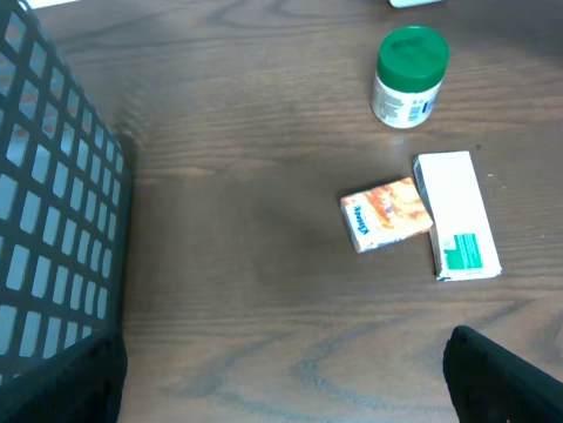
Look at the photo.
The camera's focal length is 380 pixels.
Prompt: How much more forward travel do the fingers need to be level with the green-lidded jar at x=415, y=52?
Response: 32.4 cm

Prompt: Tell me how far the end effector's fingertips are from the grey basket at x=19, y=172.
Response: 22.7 cm

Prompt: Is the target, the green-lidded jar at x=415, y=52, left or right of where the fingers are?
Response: right

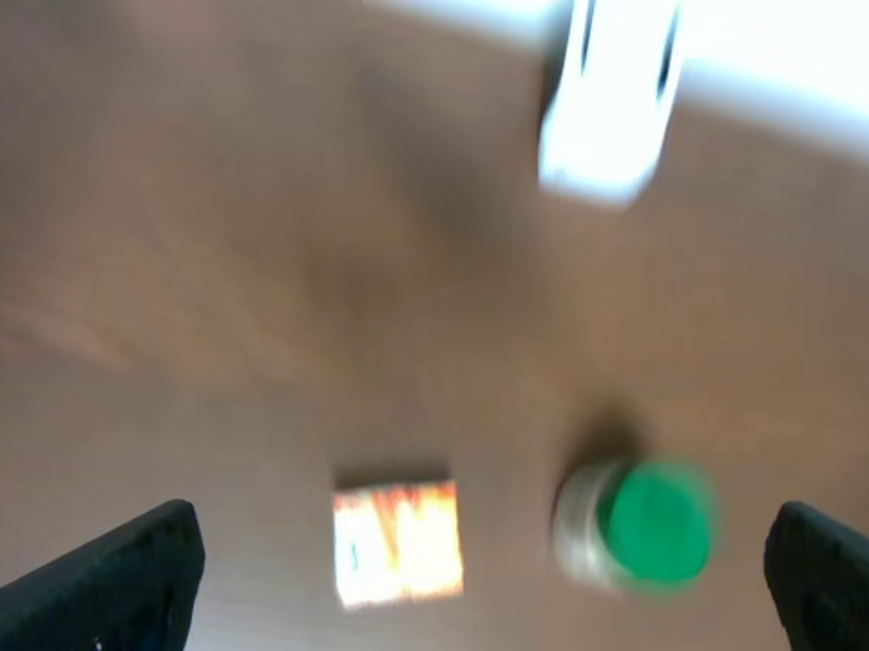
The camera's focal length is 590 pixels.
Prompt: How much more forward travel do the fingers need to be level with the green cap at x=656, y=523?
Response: 17.3 cm

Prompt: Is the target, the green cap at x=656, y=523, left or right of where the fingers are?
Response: right

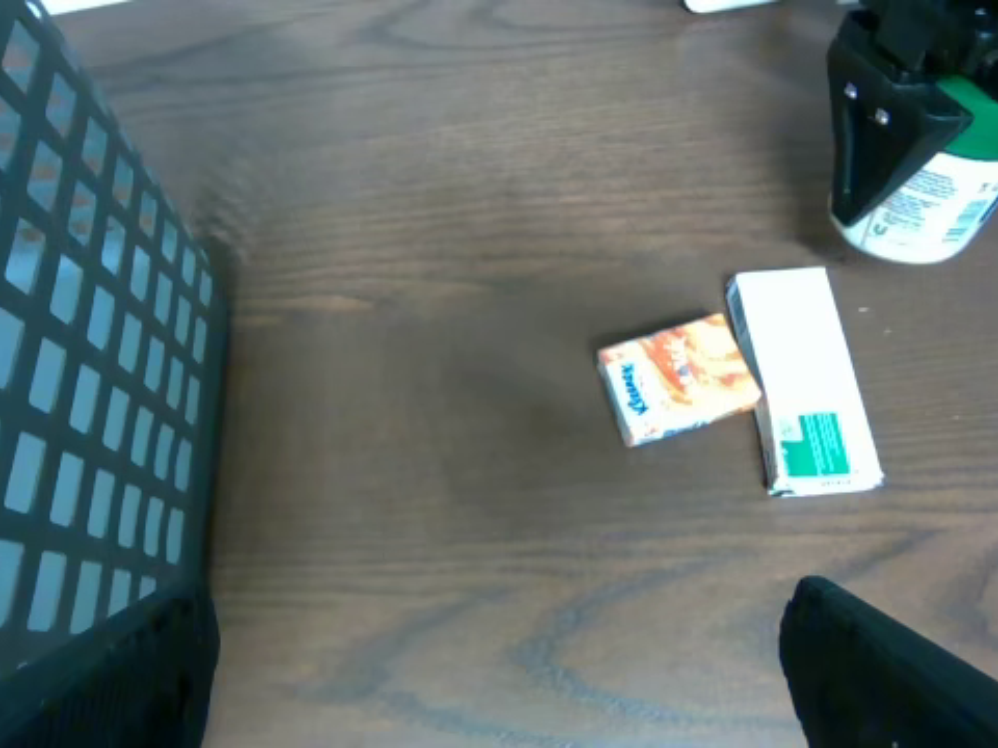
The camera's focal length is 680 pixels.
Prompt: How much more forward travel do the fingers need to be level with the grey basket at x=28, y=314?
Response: 15.1 cm

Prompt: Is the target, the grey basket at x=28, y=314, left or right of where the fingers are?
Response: left

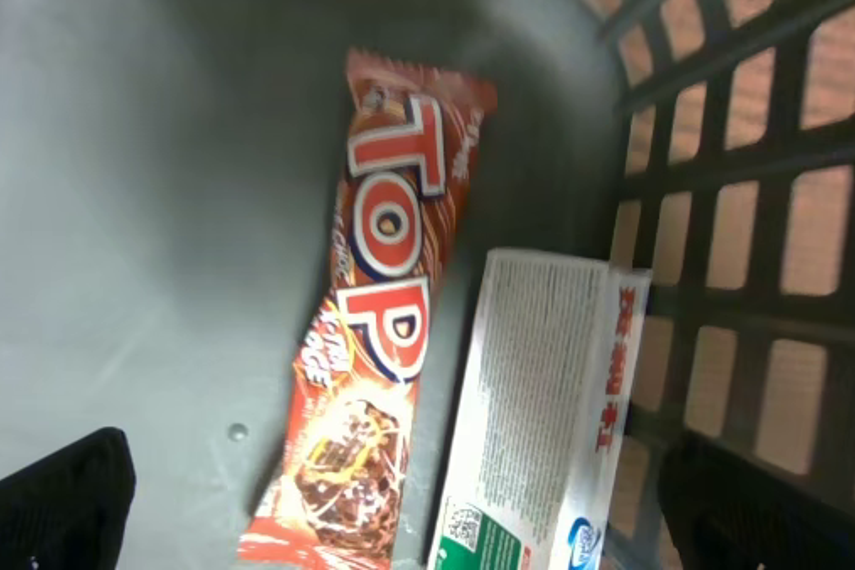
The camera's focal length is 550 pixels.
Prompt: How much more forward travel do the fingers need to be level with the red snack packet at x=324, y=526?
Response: 5.8 cm

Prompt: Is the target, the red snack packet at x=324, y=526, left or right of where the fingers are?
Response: left

